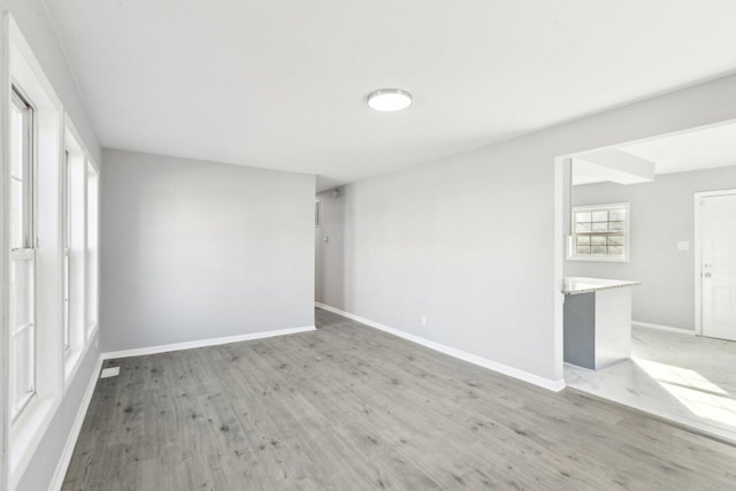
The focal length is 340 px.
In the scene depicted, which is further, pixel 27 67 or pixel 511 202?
pixel 511 202

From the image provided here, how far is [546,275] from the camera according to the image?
11.0 feet

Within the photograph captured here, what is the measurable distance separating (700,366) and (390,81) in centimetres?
464

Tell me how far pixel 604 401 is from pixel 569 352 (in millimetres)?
1007

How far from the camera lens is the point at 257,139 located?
3748 millimetres

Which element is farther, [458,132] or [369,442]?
[458,132]

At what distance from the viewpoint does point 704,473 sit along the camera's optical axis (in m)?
2.10

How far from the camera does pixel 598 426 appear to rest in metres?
2.64

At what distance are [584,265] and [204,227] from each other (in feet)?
21.8

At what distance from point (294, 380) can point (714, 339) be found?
19.4 ft

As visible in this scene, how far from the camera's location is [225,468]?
7.02ft

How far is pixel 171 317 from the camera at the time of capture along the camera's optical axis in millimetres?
4449

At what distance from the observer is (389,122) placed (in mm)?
3219

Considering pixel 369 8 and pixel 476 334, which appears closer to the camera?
pixel 369 8

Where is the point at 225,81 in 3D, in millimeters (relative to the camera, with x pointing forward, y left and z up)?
(2404, 992, 1149)

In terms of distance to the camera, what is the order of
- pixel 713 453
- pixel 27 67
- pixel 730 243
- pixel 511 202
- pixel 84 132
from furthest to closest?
pixel 730 243
pixel 511 202
pixel 84 132
pixel 713 453
pixel 27 67

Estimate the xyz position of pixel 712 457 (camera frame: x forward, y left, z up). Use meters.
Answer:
(2.26, -2.26, -1.39)

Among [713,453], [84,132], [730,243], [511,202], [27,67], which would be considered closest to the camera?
[27,67]

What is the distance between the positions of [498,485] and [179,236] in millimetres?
4356

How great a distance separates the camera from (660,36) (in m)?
1.86

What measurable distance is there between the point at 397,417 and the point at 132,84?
3193 millimetres

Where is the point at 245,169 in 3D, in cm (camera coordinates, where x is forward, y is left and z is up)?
(498, 177, 110)

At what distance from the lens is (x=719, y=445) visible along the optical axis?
7.82 ft
